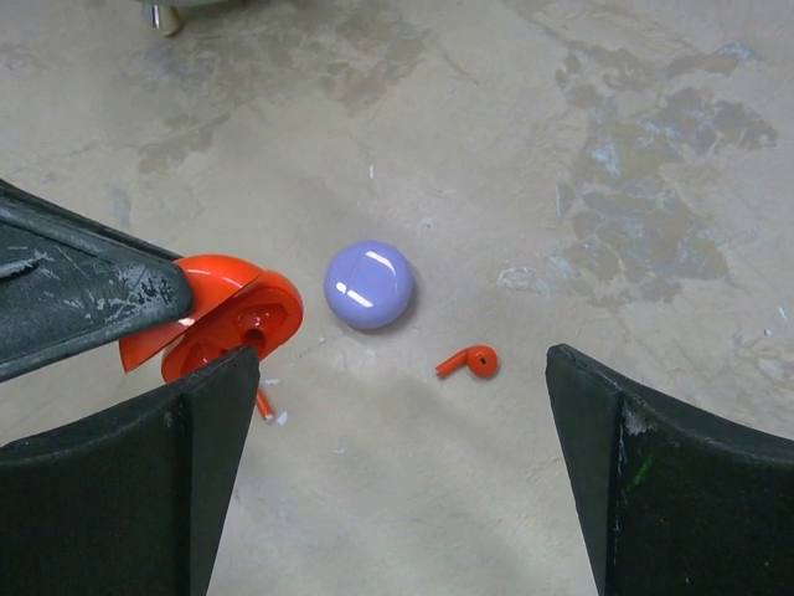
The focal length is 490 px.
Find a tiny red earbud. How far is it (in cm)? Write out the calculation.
Location: (480, 359)
Edges: (444, 361), (498, 361)
Size in pixels = 498 − 444 = 54 px
True size ≈ 2.8 cm
Depth = focal length × true size ÷ size in pixels = 490 × 2.8 ÷ 54 = 25.4 cm
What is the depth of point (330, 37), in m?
0.344
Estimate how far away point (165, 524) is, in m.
0.093
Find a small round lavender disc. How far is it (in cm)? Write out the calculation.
Location: (367, 278)
Edges: (338, 316), (400, 253)
Size in pixels = √((400 − 338)² + (316 − 253)²) = 88 px
True size ≈ 4.8 cm
Depth = focal length × true size ÷ size in pixels = 490 × 4.8 ÷ 88 = 26.7 cm
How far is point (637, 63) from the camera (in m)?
0.293
